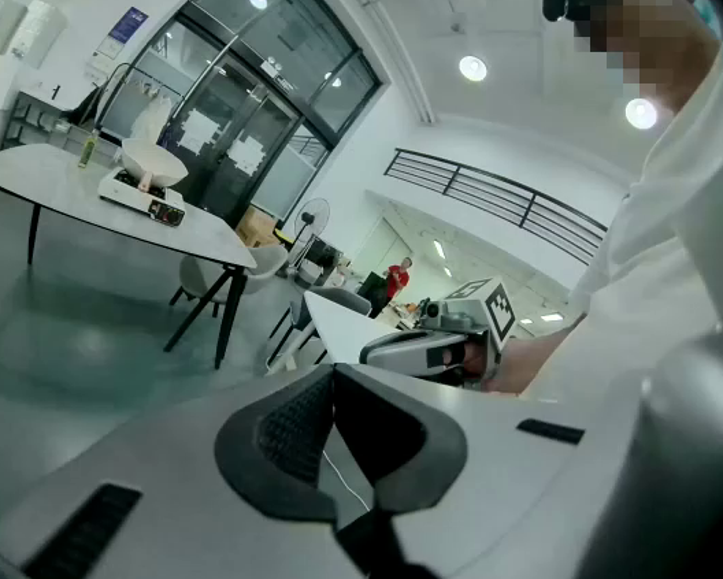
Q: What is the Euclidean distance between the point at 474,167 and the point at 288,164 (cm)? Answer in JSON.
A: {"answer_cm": 351}
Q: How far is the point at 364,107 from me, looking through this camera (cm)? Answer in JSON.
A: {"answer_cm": 331}
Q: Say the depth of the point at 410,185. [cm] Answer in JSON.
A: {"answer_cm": 394}
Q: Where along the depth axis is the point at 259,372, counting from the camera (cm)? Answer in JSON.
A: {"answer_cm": 131}
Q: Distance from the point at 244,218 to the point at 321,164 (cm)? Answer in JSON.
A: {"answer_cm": 184}
